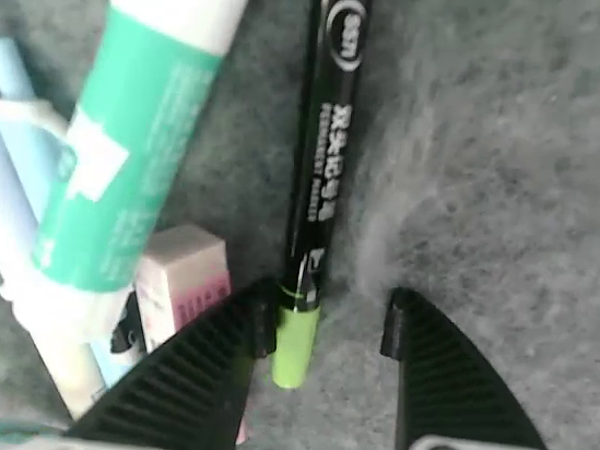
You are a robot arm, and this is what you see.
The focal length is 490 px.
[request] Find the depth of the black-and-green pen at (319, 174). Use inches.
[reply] 4.1 inches
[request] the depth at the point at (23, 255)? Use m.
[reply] 0.115 meters
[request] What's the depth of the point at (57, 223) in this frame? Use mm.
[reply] 94 millimeters
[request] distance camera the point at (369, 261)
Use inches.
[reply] 4.7 inches
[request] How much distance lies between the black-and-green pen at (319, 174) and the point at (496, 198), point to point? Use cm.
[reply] 4.0 centimeters
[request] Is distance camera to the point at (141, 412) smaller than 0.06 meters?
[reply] Nope
